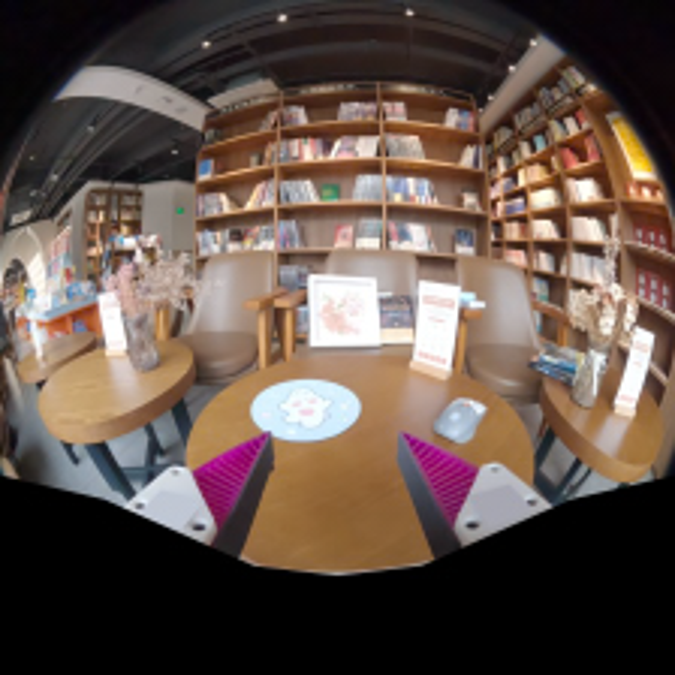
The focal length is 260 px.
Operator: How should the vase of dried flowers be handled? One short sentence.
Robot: Hold it gently by the vase and keep it upright, without squeezing the brittle flowers.
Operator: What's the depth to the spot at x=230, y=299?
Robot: 50.4 inches
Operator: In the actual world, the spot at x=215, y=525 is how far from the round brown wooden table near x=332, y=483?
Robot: 10.6 inches
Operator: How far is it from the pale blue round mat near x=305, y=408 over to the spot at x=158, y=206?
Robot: 285.5 inches
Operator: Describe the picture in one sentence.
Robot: A gripper with two magenta-ridged fingers faces a round wooden table holding a mat, a mouse, a framed picture and a sign, with chairs and full bookshelves behind it.
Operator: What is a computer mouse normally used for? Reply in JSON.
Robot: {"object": "computer mouse", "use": "moving the pointer and clicking on a computer"}
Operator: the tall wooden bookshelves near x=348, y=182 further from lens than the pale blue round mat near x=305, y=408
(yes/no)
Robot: Yes
